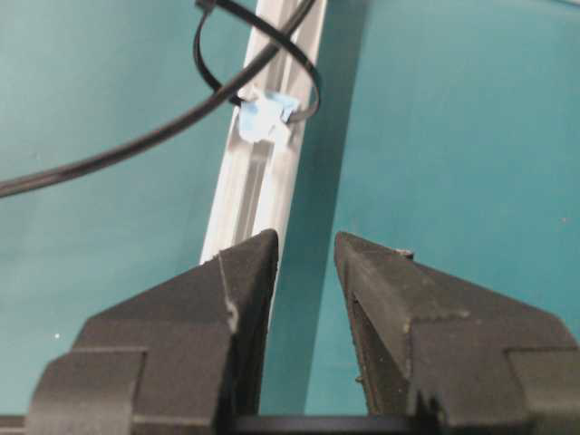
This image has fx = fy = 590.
From this vantage point, how far off is the pale-blue tag in metres? Format: JSON

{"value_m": 0.226}

